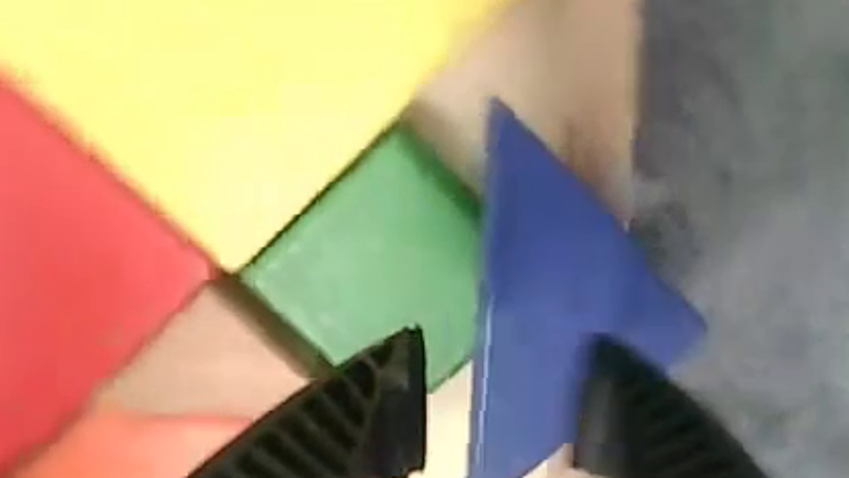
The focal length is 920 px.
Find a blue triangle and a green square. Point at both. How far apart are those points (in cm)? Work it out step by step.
Blue triangle: pixel (566, 276), depth ≈ 13.2 cm
Green square: pixel (380, 256), depth ≈ 15.0 cm
Difference in the image plane ≈ 2.8 cm
Depth difference = 15.0 - 13.2 = 1.8 cm
Total distance = sqrt(difference in the image plane^2 + depth difference^2) = sqrt(2.8^2 + 1.8^2) = 3.3 cm
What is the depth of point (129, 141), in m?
0.14
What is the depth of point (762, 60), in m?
0.14
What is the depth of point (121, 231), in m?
0.15
